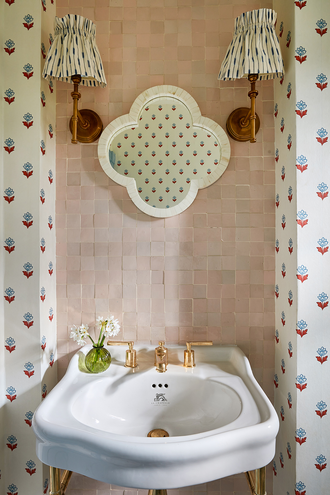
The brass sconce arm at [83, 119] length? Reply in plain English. The span of the brass sconce arm at [83, 119] along its longest direction is 24.1 cm.
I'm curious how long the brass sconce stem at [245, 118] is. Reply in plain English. The longest measurement of the brass sconce stem at [245, 118] is around 23.9 cm.
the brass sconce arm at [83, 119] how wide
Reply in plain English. From the image, the width of the brass sconce arm at [83, 119] is estimated at 10.3 cm.
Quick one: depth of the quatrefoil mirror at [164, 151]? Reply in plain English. Seen from the camera, the quatrefoil mirror at [164, 151] lies at a depth of 124.1 cm.
